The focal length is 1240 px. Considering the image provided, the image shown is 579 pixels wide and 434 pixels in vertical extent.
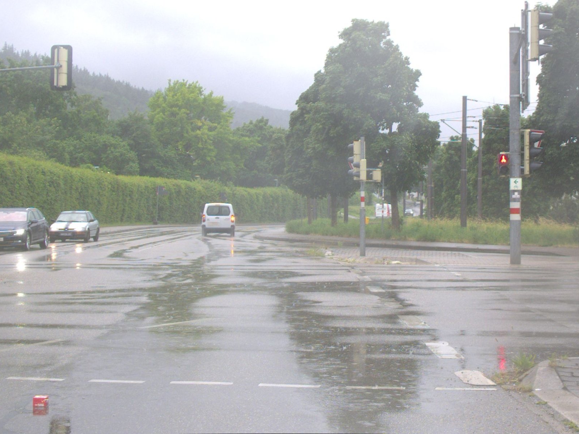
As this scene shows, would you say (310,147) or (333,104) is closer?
(333,104)

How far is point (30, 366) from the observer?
37.2 feet

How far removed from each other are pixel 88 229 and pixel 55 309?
36.4m

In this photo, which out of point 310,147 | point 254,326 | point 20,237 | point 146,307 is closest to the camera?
point 254,326

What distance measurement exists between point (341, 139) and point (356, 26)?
547cm

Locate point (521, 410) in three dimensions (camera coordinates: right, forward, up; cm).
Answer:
(169, 903, -140)

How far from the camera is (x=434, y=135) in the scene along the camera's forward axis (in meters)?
53.5

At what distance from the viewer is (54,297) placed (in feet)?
61.4

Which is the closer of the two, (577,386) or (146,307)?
(577,386)

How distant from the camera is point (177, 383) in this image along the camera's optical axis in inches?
406

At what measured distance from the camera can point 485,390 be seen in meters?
9.97

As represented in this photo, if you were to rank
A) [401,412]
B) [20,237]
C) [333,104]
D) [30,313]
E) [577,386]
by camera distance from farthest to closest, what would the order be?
[333,104] > [20,237] > [30,313] > [577,386] > [401,412]

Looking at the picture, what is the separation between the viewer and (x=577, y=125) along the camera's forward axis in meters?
45.1

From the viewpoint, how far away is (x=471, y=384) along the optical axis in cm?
1034

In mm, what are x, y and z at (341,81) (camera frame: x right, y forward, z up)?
(2245, 53356, 5800)

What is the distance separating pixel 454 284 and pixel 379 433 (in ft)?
48.5

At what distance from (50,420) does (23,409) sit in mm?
206

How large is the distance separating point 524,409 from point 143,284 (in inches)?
544

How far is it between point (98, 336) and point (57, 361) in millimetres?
2014

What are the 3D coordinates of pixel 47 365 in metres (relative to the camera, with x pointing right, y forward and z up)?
(-2.22, 11.37, -1.36)

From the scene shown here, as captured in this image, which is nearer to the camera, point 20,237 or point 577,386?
point 577,386

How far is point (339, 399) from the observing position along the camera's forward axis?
31.1 feet

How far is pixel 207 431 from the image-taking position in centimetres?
815
